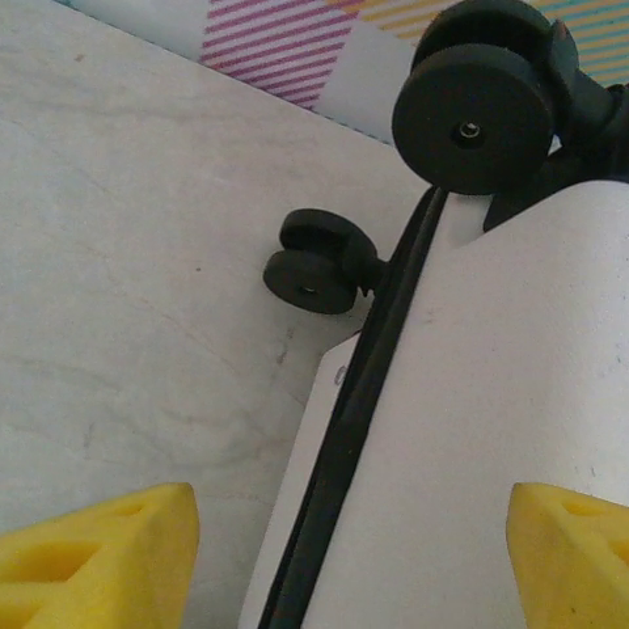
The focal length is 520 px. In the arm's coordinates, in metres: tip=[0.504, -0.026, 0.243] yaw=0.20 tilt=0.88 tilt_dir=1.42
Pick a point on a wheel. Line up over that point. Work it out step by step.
Wheel: at (305, 278)
Where the gripper would land: (196, 508)
Gap right in the image ~ 0.042 m
Gap up in the image ~ 0.123 m
Image right, in the arm's axes = (cos(yaw), sin(yaw)) = (cos(0.20), sin(0.20)) = (0.980, 0.199)
Image up, in the arm's axes = (-sin(yaw), cos(yaw)) = (-0.199, 0.980)
Move = gap right * image right + gap up * image up = 0.042 * (0.980, 0.199) + 0.123 * (-0.199, 0.980) = (0.017, 0.129) m
New position = tip + move = (0.504, -0.026) + (0.017, 0.129) = (0.521, 0.103) m
Length of the move = sqrt(0.017**2 + 0.129**2) = 0.130 m
Lined up to begin with (within 0.02 m)? 0.130 >= 0.02, so no
